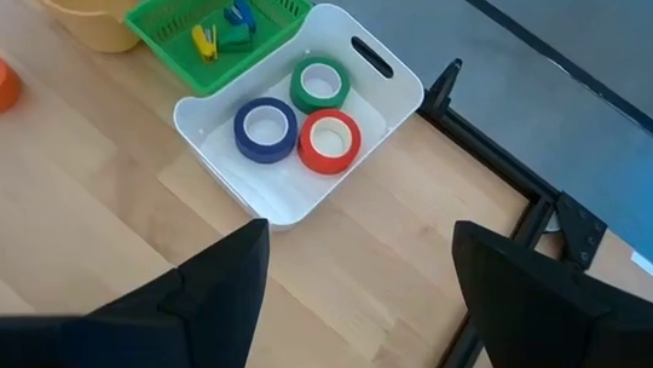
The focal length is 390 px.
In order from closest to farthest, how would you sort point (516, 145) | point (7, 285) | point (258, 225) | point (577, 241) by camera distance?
point (258, 225), point (7, 285), point (577, 241), point (516, 145)

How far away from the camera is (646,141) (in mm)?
1605

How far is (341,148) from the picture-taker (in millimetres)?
390

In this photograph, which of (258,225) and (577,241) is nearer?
(258,225)

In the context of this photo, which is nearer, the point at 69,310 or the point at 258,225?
the point at 258,225

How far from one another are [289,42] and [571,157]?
150.4 cm

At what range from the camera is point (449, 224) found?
41.0 centimetres

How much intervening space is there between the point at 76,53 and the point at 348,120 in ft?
0.94

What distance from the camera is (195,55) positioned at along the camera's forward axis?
41.2 cm

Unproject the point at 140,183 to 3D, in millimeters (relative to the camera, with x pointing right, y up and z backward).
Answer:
(-174, 1, -368)

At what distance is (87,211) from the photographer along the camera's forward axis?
35.2cm

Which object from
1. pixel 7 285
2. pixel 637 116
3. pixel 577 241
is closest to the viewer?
pixel 7 285

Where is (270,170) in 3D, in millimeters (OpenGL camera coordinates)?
(-56, 14, -391)

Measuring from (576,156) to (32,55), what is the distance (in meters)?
1.70

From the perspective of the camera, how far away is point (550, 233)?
0.41 meters

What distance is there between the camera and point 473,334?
36.0cm

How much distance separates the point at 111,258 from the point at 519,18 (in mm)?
1880

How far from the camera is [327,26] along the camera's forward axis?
0.39 meters

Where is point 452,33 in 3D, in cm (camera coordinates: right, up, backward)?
(52.5, 62.5, -160.2)

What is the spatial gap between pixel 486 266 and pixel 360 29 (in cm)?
33.2

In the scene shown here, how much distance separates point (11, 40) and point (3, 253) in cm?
21.5

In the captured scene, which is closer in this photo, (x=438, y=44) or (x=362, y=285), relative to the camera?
(x=362, y=285)

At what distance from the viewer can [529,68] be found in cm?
161.3
